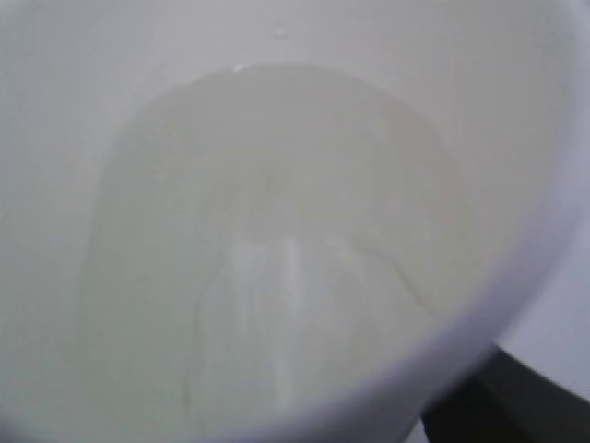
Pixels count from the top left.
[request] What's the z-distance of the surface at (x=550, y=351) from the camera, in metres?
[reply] 0.141 metres
